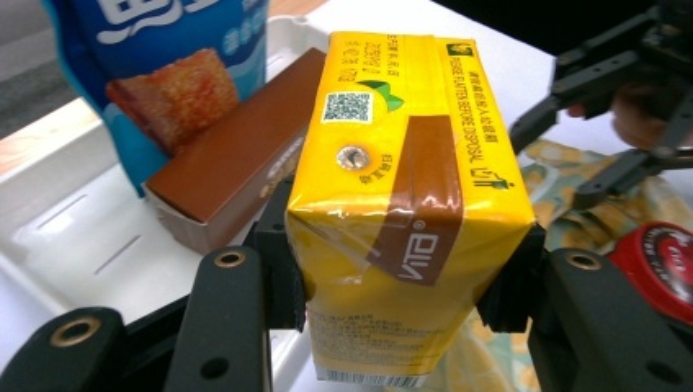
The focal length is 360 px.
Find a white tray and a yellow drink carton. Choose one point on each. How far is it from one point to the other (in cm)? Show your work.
White tray: pixel (74, 221), depth ~ 24.5 cm
Yellow drink carton: pixel (404, 188), depth ~ 6.3 cm
Offset across the image ~ 20.0 cm
Depth offset = 24.5 - 6.3 = 18.2 cm
Total distance = sqrt(offset across the image**2 + depth offset**2) = sqrt(20.0**2 + 18.2**2) = 27.0 cm
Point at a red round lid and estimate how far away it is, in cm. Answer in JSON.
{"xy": [662, 262], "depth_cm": 21.8}
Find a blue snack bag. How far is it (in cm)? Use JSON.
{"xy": [154, 56], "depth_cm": 18.8}
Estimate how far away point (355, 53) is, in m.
0.089
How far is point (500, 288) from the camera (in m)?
0.077
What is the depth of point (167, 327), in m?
0.069
